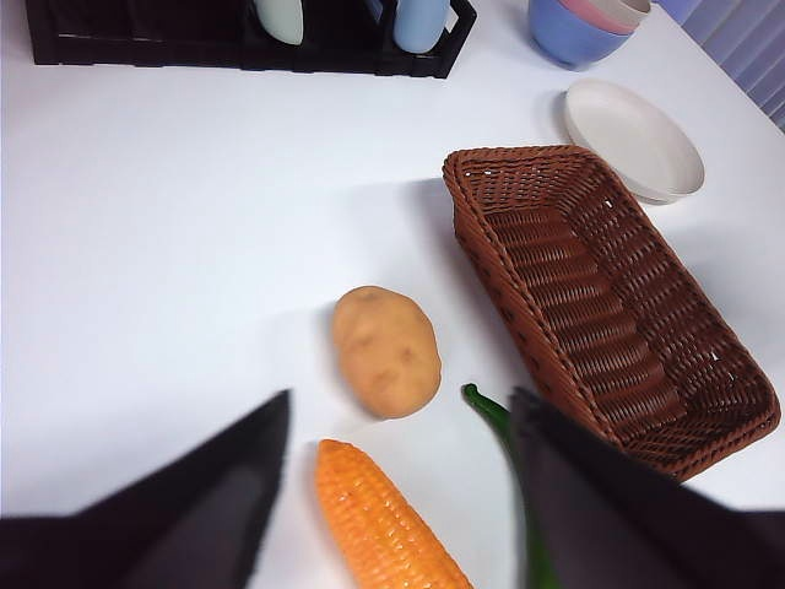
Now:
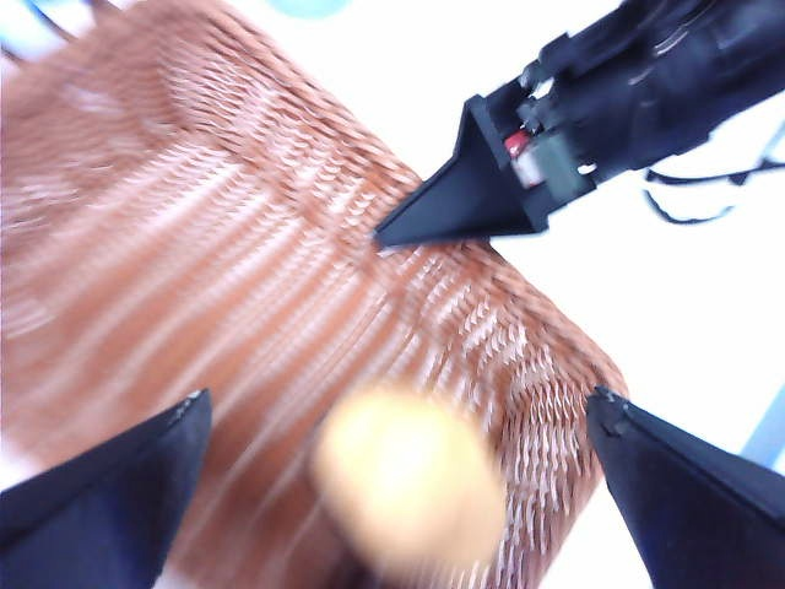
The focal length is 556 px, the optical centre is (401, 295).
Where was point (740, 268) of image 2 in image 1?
out of view
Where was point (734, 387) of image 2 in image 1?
out of view
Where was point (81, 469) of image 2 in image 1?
on the gripper
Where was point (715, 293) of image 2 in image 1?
out of view
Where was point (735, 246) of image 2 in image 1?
out of view
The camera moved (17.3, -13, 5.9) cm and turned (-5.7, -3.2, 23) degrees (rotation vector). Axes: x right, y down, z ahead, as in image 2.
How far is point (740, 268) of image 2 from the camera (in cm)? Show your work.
Same point in image 1: out of view, so can't triangulate
Depth ~ 47.5 cm
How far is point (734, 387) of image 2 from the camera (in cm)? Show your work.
Same point in image 1: out of view, so can't triangulate
Depth ~ 42.2 cm
